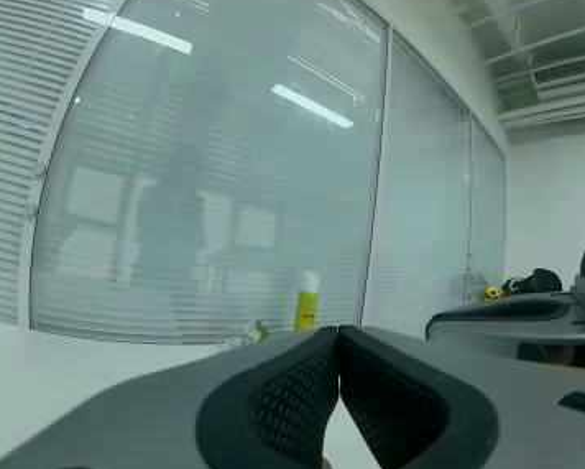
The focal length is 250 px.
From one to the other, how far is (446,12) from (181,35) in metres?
2.358

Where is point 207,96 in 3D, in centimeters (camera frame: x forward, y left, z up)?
(65.6, 25.8, 39.7)

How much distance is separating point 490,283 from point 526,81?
7.796 ft

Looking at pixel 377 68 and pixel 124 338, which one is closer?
pixel 124 338

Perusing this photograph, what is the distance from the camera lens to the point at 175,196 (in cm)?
64.2

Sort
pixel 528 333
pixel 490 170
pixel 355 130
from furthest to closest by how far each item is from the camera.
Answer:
1. pixel 490 170
2. pixel 355 130
3. pixel 528 333

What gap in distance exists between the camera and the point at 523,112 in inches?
70.18

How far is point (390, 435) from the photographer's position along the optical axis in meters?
0.072

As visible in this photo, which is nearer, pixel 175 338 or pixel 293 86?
pixel 175 338

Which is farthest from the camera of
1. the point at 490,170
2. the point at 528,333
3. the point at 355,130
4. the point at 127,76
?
the point at 490,170

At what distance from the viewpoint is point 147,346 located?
600mm

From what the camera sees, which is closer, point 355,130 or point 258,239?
point 258,239

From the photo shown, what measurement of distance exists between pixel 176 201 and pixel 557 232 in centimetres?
325.1

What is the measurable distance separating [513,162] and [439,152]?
1920 millimetres

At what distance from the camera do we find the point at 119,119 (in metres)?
0.547

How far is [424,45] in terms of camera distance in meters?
1.234

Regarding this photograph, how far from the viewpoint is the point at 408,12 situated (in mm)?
1145

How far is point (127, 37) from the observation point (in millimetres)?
516

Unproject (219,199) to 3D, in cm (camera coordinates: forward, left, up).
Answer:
(70.4, 21.1, 9.6)

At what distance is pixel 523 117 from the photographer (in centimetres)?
182.7

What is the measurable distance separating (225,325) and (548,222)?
3.111 m

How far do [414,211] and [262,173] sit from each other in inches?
32.86

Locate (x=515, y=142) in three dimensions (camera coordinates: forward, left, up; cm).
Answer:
(215.6, -267.3, 108.1)
